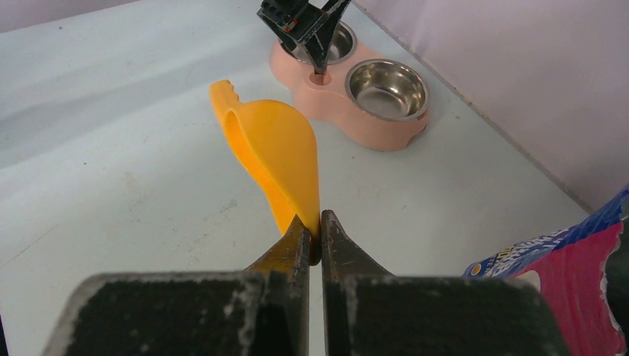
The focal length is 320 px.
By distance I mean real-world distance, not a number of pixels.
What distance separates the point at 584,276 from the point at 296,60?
0.465m

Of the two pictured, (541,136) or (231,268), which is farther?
(541,136)

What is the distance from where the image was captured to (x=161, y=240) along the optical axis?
39.3 cm

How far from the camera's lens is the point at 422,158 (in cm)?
49.7

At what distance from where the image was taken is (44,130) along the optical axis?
457 millimetres

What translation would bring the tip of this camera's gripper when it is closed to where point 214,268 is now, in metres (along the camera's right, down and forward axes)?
(-0.122, 0.090, 0.233)

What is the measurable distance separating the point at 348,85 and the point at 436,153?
17.6cm

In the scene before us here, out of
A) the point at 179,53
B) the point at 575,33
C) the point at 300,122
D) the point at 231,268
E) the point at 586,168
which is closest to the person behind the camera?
the point at 300,122

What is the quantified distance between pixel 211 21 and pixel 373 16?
33.8 centimetres

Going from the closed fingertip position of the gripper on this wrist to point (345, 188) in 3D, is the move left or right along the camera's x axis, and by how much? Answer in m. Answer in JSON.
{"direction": "right", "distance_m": 0.041}

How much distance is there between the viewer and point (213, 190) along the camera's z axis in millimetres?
435

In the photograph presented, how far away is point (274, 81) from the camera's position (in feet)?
1.811

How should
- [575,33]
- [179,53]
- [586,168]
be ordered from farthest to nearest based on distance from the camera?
[179,53]
[586,168]
[575,33]

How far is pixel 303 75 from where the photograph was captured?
491 millimetres

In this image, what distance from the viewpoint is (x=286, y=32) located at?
1.355 ft

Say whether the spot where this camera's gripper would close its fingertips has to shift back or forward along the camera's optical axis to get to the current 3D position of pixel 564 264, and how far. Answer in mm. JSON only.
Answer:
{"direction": "back", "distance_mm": 25}

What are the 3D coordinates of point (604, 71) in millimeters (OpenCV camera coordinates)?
(370, -138, 408)

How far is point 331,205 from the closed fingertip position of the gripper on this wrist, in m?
0.292

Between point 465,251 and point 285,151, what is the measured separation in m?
0.361

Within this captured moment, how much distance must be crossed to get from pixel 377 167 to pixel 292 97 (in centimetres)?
18.4

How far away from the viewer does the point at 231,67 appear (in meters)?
0.558

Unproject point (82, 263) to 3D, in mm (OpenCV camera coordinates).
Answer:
(-275, 100, 370)

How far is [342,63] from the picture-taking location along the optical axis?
51.4cm

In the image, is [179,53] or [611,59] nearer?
[611,59]

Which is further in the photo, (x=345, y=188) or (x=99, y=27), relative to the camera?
(x=99, y=27)

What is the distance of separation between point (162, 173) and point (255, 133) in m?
0.342

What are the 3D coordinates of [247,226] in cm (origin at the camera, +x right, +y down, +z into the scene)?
(-9.0, 6.2, 41.3)
